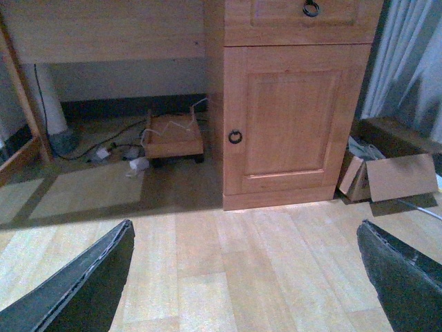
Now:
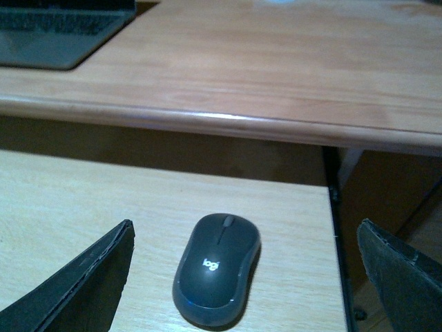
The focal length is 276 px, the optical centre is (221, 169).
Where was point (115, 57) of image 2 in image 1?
out of view
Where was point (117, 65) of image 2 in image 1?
out of view
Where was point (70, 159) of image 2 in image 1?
out of view
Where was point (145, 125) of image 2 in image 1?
out of view
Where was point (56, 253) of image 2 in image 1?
out of view
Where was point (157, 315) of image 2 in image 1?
out of view
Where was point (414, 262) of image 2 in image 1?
on the gripper
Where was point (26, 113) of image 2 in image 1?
out of view
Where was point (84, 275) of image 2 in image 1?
on the gripper
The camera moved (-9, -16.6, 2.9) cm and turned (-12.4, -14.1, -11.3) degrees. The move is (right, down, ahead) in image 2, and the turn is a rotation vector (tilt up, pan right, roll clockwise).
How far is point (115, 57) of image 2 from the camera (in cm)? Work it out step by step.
Same point in image 1: out of view, so can't triangulate
Depth by eye ~ 36.8 cm
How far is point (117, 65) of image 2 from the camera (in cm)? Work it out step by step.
Same point in image 1: out of view, so can't triangulate
Depth by eye ~ 35.2 cm
